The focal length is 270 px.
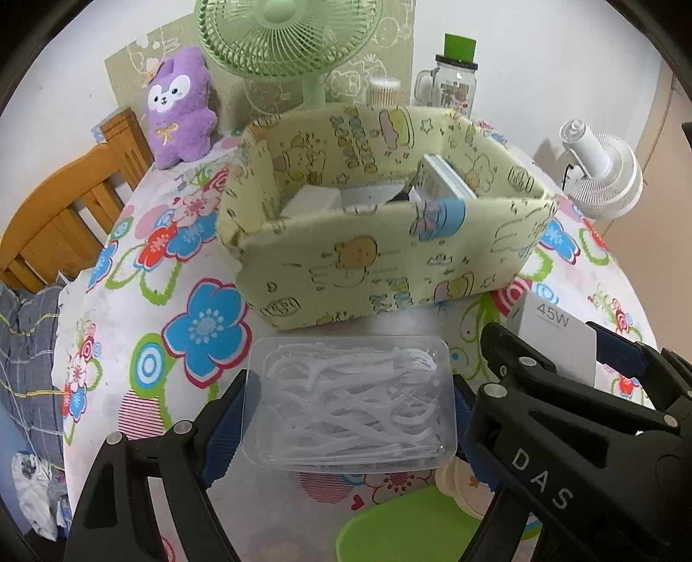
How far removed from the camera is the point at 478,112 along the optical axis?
0.461 m

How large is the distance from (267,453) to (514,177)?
224 millimetres

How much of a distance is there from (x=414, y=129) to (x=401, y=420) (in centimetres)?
23.9

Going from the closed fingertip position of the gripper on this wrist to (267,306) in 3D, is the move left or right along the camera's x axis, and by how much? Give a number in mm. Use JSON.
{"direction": "left", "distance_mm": 47}

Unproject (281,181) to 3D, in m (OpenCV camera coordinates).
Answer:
(-0.065, -0.116, 0.230)

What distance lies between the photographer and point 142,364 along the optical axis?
0.567ft

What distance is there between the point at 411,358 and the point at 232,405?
0.077 meters

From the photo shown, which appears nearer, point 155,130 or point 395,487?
point 395,487

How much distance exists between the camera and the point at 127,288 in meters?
0.215

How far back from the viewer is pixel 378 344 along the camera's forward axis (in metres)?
0.118

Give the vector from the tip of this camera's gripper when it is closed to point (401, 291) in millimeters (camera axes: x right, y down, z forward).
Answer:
(33, -42, 34)

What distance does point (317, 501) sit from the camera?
5.06 inches

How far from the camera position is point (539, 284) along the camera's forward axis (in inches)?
7.99

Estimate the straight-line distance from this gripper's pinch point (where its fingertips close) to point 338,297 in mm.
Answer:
45

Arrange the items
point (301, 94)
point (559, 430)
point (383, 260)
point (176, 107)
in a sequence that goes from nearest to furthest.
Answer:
point (559, 430), point (383, 260), point (176, 107), point (301, 94)

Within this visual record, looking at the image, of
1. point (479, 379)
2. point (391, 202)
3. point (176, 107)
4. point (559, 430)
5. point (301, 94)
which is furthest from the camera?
point (301, 94)

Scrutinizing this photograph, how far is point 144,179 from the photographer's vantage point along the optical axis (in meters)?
0.341

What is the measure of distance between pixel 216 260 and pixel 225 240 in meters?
0.146

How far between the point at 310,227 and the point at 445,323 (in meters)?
0.130

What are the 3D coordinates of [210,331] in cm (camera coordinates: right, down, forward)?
(-10.9, 2.3, 18.9)

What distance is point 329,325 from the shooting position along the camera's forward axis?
189mm

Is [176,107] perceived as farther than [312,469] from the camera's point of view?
Yes

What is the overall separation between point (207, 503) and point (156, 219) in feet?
1.164

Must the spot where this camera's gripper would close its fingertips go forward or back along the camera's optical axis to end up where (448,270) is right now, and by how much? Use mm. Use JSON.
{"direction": "forward", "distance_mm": 21}

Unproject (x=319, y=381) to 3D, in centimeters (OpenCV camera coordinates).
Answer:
(-1.3, 3.4, 11.1)

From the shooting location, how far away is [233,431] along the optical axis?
0.276ft

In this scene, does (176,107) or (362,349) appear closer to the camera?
(362,349)
